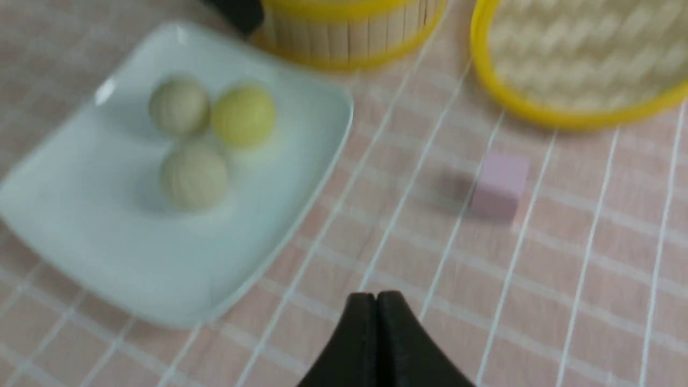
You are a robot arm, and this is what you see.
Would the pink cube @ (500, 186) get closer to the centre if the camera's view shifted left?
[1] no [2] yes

[1] no

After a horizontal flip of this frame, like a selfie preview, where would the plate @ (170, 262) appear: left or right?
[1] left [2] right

[2] right

